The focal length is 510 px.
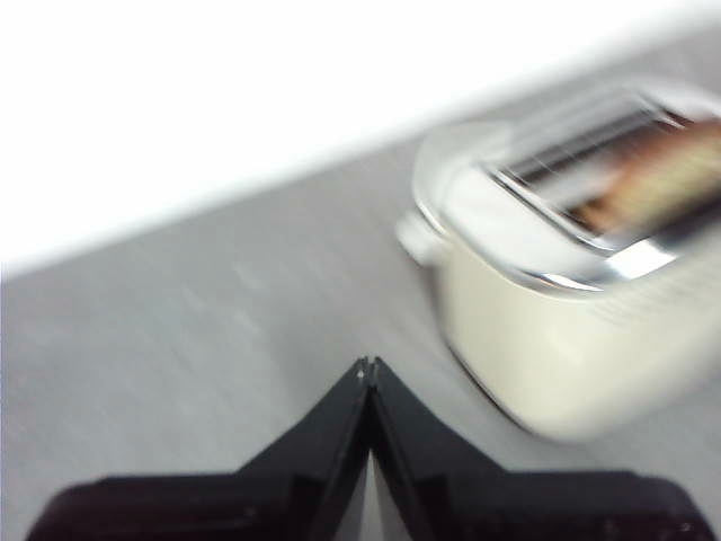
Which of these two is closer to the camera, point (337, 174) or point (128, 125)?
point (128, 125)

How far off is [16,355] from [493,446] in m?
0.521

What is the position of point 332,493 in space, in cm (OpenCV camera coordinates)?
(-0.6, 3.5, 8.1)

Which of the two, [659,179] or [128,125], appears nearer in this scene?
[659,179]

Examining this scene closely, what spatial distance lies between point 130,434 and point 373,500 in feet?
0.785

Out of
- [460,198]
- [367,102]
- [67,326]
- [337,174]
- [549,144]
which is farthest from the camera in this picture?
[367,102]

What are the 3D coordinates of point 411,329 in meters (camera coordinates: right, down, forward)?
(0.043, 0.060, 0.519)

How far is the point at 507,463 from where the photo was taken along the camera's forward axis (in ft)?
1.347

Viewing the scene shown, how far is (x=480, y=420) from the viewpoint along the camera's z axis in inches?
17.30

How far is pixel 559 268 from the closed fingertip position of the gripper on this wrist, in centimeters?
20.3

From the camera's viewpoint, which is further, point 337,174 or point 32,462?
point 337,174

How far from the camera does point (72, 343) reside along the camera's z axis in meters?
0.575

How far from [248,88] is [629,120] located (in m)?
0.470

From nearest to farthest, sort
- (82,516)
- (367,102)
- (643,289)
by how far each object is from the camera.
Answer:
(82,516) < (643,289) < (367,102)

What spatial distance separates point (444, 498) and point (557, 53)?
0.939 metres

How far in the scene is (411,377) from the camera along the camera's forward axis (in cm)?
47.9

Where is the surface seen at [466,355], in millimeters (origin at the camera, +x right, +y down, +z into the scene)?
(84, 73, 439)

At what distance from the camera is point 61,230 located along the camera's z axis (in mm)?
681

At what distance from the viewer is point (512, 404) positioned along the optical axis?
0.406m

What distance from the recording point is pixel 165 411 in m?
0.491

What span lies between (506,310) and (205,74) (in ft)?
1.655

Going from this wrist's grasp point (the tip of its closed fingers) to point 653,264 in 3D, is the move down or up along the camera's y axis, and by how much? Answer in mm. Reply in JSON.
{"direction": "up", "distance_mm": 31}

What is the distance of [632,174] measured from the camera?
0.318 m

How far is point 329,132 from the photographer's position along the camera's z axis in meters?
0.774

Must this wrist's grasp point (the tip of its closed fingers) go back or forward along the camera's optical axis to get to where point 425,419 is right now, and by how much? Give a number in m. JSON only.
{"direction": "back", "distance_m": 0.036}

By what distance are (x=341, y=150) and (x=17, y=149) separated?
406 millimetres

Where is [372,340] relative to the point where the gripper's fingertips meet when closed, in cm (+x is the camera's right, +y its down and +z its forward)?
(0.3, 4.4, 38.3)
